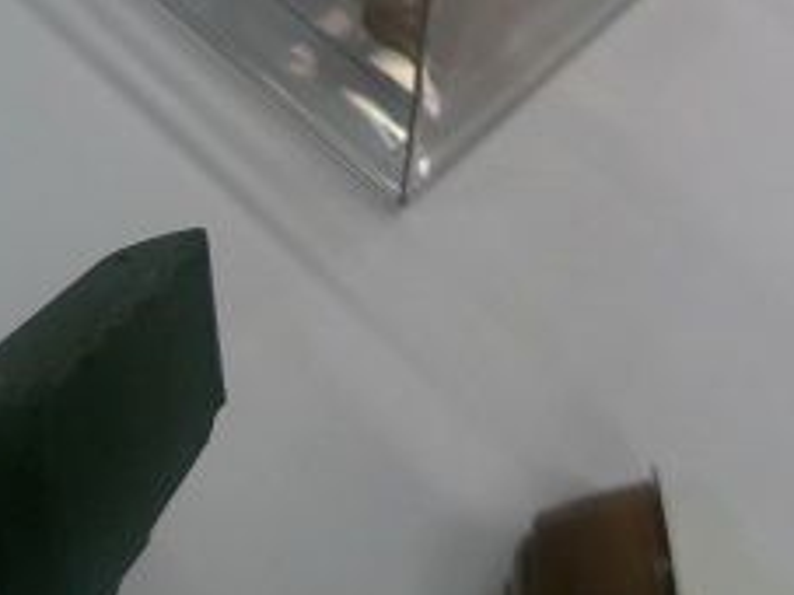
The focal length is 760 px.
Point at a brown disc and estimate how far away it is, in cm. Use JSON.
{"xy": [592, 568], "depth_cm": 14.7}
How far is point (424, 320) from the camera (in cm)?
20.9
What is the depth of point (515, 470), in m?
0.193
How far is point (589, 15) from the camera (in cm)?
26.9
